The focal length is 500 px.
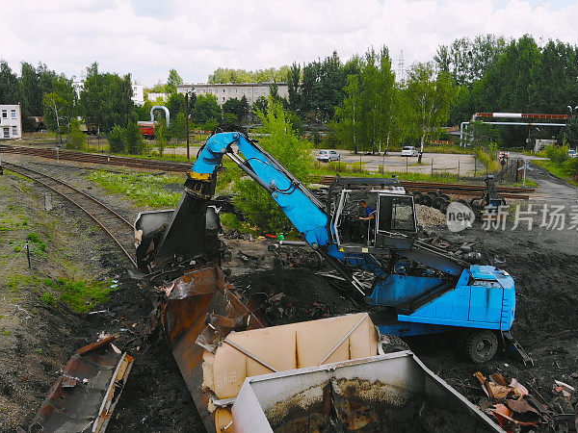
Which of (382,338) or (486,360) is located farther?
(486,360)

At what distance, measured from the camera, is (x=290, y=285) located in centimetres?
1275

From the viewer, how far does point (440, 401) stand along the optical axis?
5.91m

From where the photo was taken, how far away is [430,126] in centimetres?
4309

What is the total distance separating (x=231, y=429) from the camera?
594 cm

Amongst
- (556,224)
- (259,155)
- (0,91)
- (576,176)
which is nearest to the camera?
(259,155)

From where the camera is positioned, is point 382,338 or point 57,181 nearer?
point 382,338

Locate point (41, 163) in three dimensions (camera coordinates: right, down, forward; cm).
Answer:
(-1769, -382, 3547)

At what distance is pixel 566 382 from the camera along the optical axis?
9.08m

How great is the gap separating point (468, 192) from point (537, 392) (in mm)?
20625

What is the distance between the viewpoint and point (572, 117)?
56.5 metres

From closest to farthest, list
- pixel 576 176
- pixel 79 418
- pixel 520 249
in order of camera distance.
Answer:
pixel 79 418, pixel 520 249, pixel 576 176

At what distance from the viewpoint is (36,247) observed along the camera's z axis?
14.4 meters

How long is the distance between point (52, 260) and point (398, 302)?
984cm

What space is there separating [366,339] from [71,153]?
129 ft

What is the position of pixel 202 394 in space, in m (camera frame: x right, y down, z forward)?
(-1.26, 2.59, 7.30)

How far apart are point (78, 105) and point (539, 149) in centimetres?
5186

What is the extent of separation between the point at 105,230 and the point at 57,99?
36373 mm

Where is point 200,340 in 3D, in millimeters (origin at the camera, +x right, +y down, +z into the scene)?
(-1230, 1724, 6967)

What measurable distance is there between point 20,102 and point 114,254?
2385 inches

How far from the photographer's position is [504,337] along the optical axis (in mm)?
10057

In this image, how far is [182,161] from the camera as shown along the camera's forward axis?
39.0m

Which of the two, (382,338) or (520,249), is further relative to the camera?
(520,249)
